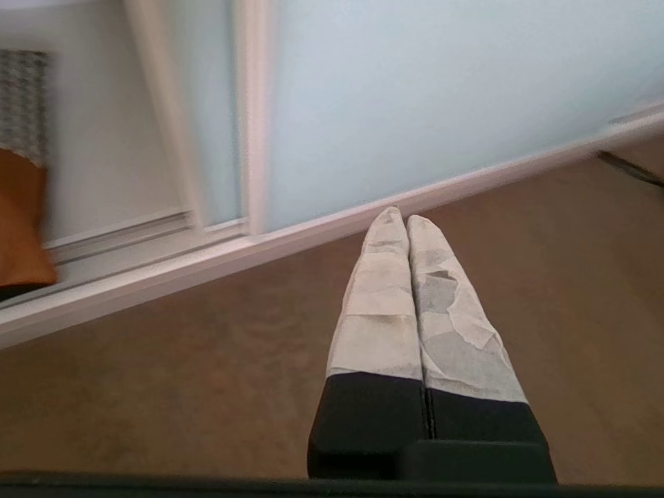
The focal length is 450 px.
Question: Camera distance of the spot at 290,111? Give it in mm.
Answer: 486 mm, roughly.

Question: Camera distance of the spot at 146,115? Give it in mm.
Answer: Somewhere near 784 mm.

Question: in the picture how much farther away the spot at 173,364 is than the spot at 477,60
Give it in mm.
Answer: The gap is 161 mm.

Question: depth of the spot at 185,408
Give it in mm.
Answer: I'd estimate 681 mm.

